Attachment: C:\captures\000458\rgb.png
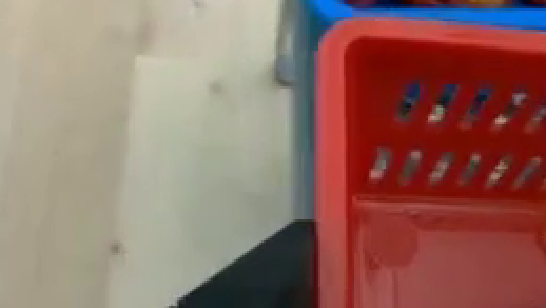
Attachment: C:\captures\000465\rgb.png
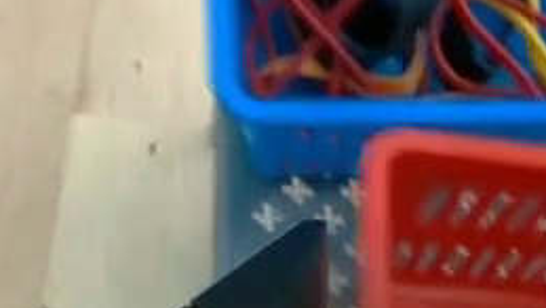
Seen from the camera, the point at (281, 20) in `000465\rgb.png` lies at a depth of 17.9 cm.
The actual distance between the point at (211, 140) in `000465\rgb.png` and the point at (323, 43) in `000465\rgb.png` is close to 17.7 cm.
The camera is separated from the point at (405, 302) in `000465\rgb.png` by 17.0 cm.
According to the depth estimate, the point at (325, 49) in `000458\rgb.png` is 11.3 cm from the camera.
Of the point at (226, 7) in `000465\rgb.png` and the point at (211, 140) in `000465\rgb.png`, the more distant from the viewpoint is the point at (211, 140) in `000465\rgb.png`.
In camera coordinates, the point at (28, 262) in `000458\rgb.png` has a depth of 29.0 cm.
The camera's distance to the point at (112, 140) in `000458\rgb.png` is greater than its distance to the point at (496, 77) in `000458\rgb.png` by 19.1 cm.
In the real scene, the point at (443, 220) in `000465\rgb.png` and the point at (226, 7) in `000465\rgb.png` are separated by 6.4 cm, point to point.
